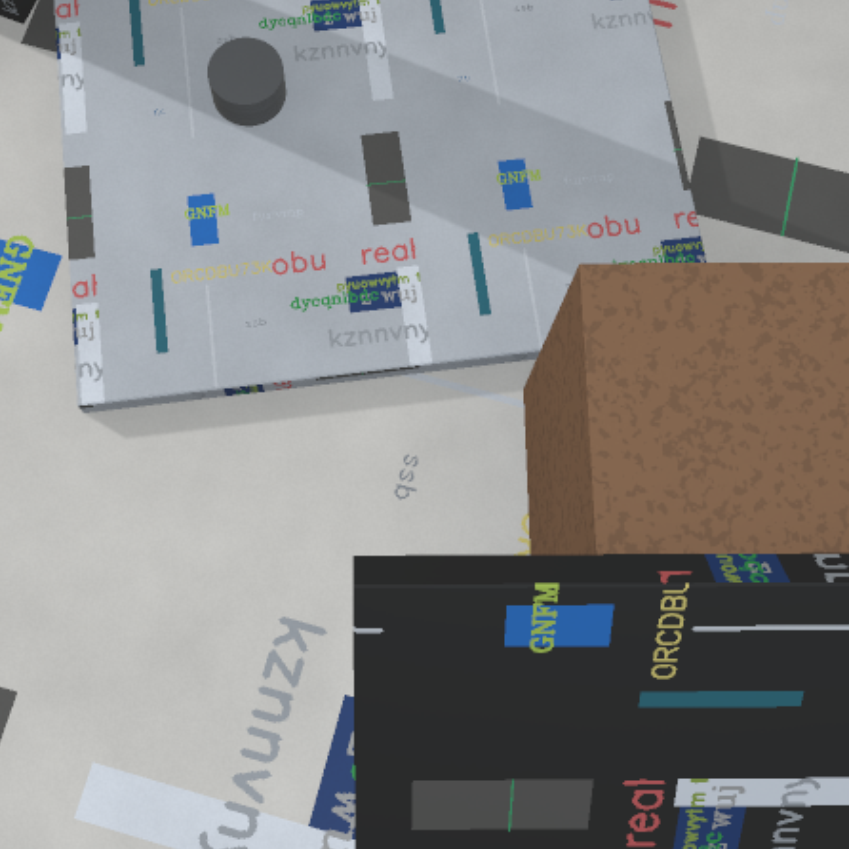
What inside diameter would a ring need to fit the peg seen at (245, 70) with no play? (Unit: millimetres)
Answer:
22
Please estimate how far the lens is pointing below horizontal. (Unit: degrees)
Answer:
75
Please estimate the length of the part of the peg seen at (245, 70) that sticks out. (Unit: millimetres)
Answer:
13
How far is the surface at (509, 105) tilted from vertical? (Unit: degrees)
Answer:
90
